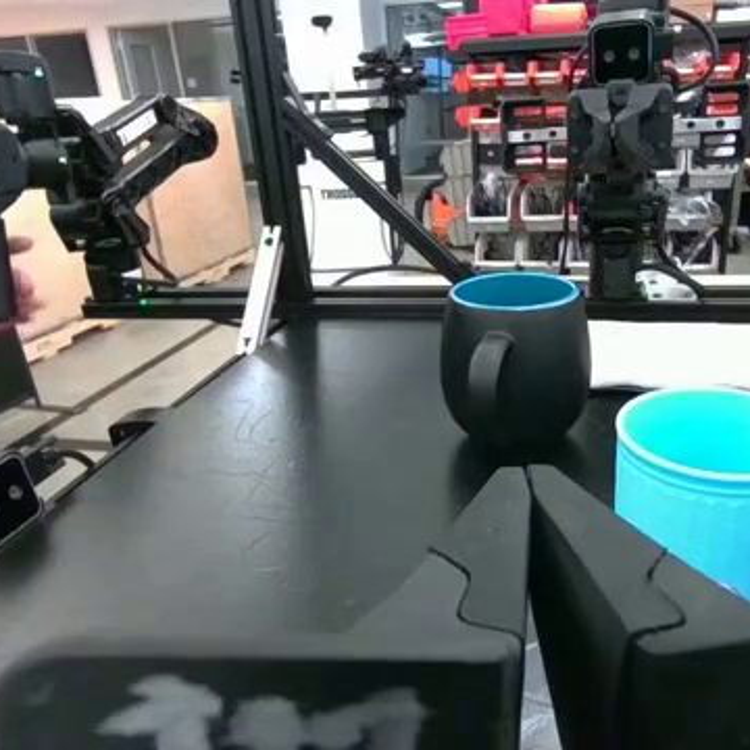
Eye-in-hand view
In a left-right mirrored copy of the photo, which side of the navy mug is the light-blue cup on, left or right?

Left.

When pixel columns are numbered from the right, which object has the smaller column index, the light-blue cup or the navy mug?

The light-blue cup.

